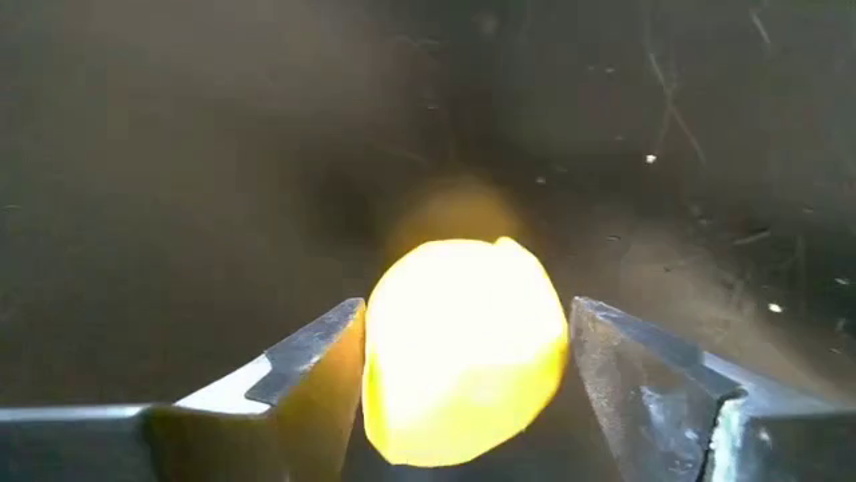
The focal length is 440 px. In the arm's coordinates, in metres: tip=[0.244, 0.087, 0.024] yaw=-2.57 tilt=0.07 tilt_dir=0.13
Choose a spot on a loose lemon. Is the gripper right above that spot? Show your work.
Loose lemon: at (460, 350)
Spot straight below the gripper: (477, 316)
Gap right in the image ≈ -0.004 m
Gap up in the image ≈ -0.004 m
Image right, in the arm's axes = (cos(yaw), sin(yaw)) = (cos(-2.57), sin(-2.57)) = (-0.841, -0.541)
Image up, in the arm's axes = (-sin(yaw), cos(yaw)) = (0.541, -0.841)
Move = gap right × image right + gap up × image up = -0.004 × (-0.841, -0.541) + (-0.004) × (0.541, -0.841) = (0.001, 0.006) m
New position = tip + move = (0.244, 0.087) + (0.001, 0.006) = (0.245, 0.093) m
Distance to move = √(0.001² + 0.006²) = 0.006 m
Lined up (within 0.02 m)? 0.006 < 0.02, so yes
